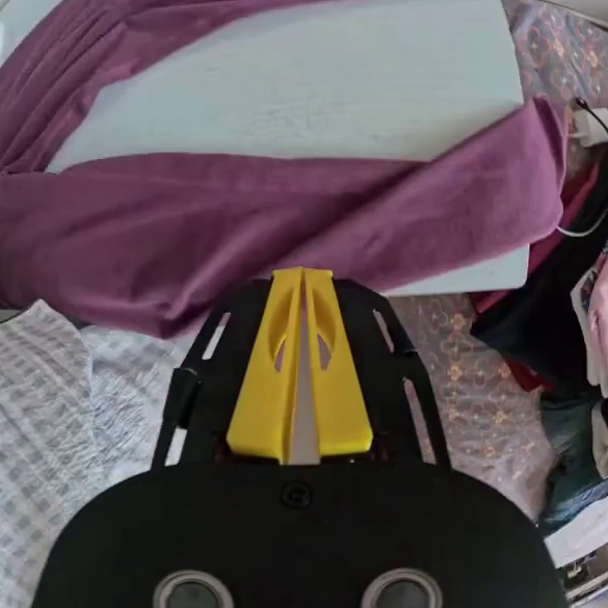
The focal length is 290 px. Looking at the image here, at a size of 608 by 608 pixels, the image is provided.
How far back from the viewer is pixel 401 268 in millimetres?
201

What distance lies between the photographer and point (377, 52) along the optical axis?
0.512ft

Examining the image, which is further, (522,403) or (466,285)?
(522,403)

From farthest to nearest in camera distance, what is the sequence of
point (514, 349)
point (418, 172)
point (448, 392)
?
point (448, 392), point (514, 349), point (418, 172)

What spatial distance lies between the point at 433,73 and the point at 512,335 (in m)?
0.388

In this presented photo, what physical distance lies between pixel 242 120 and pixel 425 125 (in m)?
0.138

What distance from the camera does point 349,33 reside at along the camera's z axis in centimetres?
15.3

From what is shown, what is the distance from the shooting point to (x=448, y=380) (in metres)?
0.536

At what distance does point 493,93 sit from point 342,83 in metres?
0.116

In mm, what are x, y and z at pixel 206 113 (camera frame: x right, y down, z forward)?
(-78, -149, 190)

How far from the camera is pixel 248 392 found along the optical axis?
0.238 feet

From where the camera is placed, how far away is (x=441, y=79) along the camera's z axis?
15.6 cm

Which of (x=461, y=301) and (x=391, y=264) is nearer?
(x=391, y=264)

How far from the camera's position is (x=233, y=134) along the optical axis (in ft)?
0.641

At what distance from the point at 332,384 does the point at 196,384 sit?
3.6 centimetres

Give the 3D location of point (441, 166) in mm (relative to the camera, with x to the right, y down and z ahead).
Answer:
(97, -93, 174)

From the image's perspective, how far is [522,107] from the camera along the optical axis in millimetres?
150

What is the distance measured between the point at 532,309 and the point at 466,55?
356 millimetres

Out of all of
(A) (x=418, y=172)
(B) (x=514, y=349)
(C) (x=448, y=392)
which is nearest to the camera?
(A) (x=418, y=172)

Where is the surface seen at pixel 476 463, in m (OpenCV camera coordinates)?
(0.404, 0.387, 0.569)

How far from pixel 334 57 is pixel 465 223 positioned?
0.516ft

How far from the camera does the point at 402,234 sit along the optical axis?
7.74 inches

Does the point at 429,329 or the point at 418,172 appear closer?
the point at 418,172
